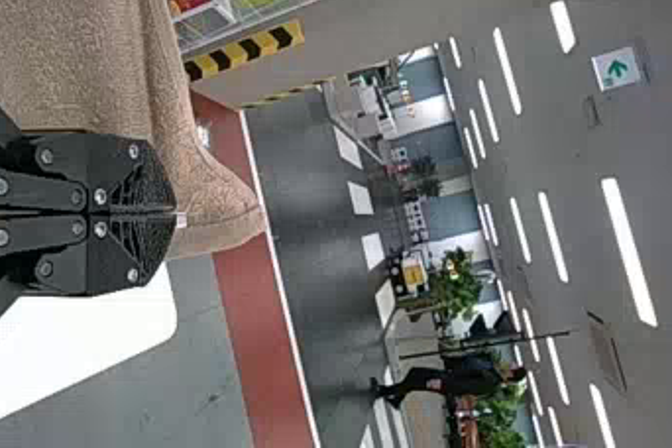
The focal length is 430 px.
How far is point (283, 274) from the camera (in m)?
3.444
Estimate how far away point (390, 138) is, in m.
10.338
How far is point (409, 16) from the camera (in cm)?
239.9
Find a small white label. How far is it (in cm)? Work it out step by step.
Location: (617, 71)
Edges: (612, 51), (621, 85)
Size in the image = √((621 − 612)² + (85 − 51)²) = 35 px
Real size ≈ 22.6 cm
Distance = focal length × real size ÷ size in the image = 430 × 22.6 ÷ 35 = 277.7 cm
